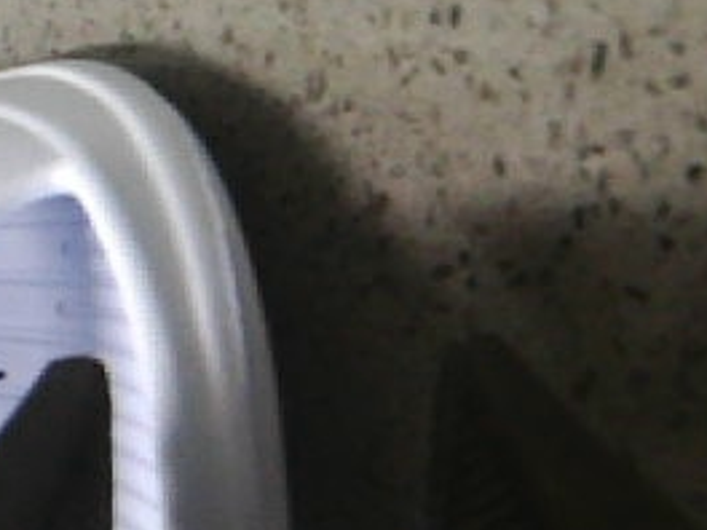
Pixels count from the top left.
What depth does the camera see pixel <673, 469> at, in inches? Answer: Roughly 5.0 inches from the viewpoint.
What depth does the camera see pixel <411, 333> at, in inches? Answer: Roughly 5.9 inches from the viewpoint.
What depth does the camera see pixel <341, 124> at, in inches? Answer: Roughly 6.2 inches from the viewpoint.
